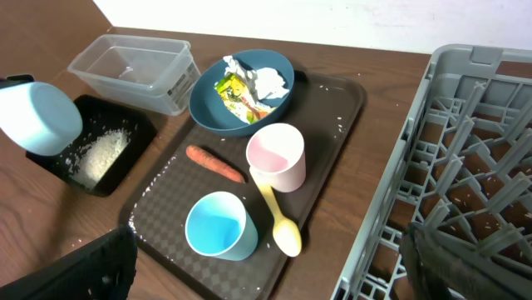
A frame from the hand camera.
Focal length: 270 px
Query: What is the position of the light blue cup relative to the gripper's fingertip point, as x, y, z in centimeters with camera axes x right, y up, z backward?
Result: (-5.7, -7.4, -26.6)
